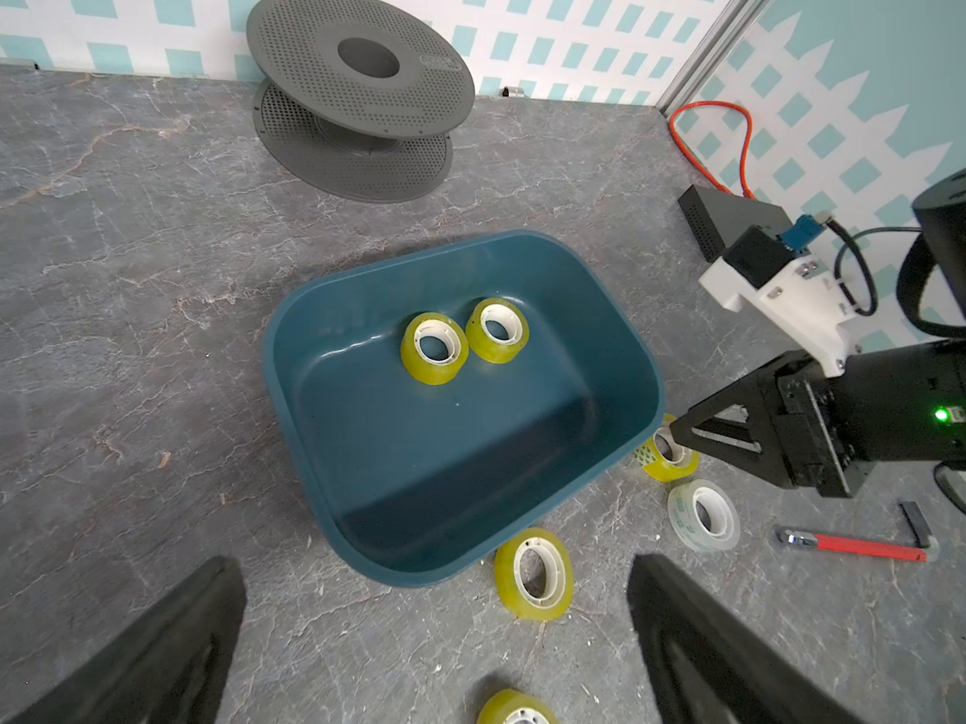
Q: Rotate this image 180 degrees: would the white roll at (716,538) then appear lower than the grey spool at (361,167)?
A: no
Q: Would pushing the tape roll at (543,608) toward the grey spool send it rightward in this image?
A: no
Q: Which side of the white roll at (716,538) is the midpoint between the white roll at (716,538) and the tape roll at (543,608), right or left?
A: left
Q: Leave the leftmost of the two items and take the other. Which one gets taken, the white roll at (716,538) or the grey spool?
A: the white roll
Q: If an ultrasonic sensor beside the lens pinged both, which echo would return last: the tape roll at (543,608) or the grey spool?
A: the grey spool
